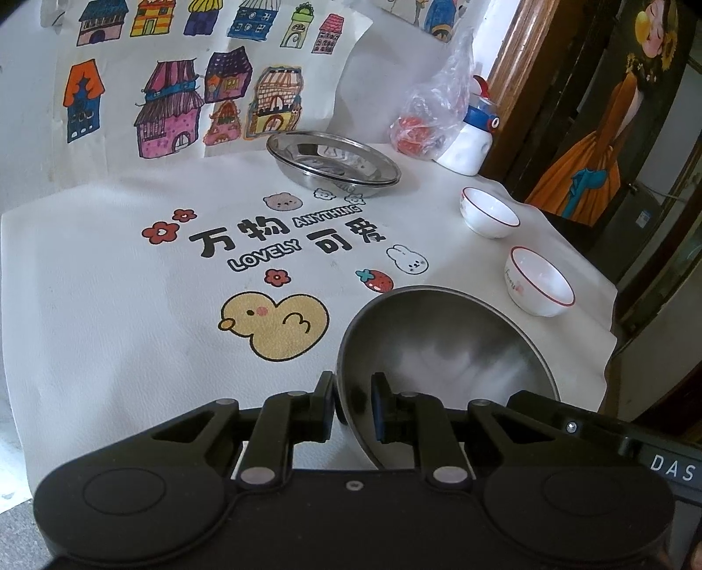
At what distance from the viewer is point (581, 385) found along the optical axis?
9.85 inches

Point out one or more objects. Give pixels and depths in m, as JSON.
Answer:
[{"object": "printed white tablecloth", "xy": [110, 307], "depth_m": 0.165}, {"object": "tilted steel bowl", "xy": [443, 351], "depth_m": 0.184}]

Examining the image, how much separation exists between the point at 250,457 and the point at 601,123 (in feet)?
3.924

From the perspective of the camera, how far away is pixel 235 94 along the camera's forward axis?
0.304 m

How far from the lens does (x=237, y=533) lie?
0.043 meters

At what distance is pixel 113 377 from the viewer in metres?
0.138

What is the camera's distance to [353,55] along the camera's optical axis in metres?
0.373

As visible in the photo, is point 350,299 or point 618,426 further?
point 350,299

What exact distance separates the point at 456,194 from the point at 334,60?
273 mm

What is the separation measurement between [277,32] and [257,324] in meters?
0.335

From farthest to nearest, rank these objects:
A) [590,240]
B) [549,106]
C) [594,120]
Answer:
1. [590,240]
2. [594,120]
3. [549,106]

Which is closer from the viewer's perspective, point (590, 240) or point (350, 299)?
point (350, 299)

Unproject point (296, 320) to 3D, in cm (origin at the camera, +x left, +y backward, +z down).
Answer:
(3.7, -21.0, 1.2)

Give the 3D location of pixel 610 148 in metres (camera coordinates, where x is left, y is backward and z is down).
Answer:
(-0.910, -0.796, -0.544)

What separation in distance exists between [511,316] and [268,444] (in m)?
0.279

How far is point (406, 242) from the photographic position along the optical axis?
1.054 feet

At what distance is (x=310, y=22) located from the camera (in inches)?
11.32

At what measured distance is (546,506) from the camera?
4.4 centimetres
